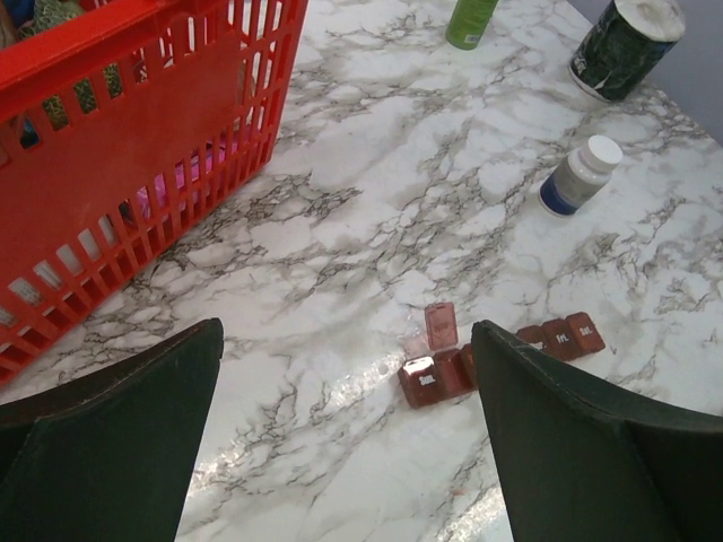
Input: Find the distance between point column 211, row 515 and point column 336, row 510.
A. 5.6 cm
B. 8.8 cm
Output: B
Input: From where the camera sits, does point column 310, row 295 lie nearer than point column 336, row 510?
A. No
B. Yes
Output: A
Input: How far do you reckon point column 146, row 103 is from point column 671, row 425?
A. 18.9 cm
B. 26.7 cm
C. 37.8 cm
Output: B
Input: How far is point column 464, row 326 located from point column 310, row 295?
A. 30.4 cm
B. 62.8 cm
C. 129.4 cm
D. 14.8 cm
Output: D
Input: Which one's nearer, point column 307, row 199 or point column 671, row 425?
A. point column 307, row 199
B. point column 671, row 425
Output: B
